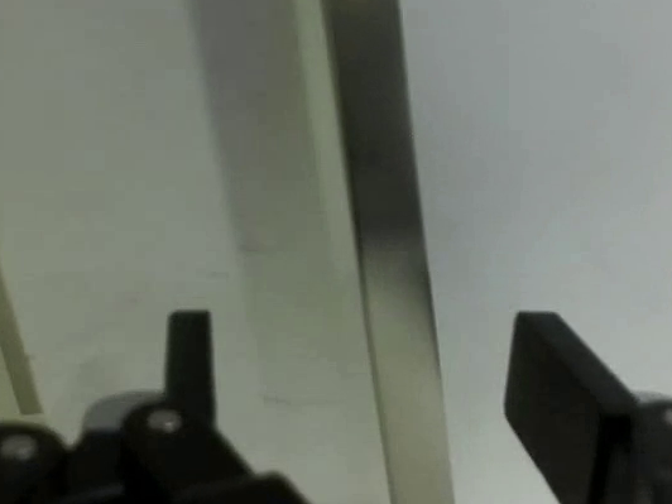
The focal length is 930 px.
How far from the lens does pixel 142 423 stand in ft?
0.394

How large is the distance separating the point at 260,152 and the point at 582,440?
0.279ft

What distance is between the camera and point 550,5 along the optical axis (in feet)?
0.613

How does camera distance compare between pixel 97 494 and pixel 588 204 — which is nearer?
pixel 97 494

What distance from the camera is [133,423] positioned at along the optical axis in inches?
4.73

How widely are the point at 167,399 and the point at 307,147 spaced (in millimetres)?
80

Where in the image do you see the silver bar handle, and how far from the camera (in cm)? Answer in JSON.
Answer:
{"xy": [375, 187], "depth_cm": 17.9}

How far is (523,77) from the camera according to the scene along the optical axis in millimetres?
191

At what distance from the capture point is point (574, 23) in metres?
0.189

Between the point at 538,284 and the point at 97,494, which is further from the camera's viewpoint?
the point at 538,284

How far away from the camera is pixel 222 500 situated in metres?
0.097

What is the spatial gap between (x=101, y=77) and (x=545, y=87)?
3.47 inches

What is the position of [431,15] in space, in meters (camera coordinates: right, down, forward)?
(0.018, -0.045, 0.183)

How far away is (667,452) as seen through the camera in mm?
123

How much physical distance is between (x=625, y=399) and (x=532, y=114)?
0.073m

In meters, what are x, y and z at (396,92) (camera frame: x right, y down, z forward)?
(0.010, -0.029, 0.173)

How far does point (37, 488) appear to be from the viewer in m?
0.105
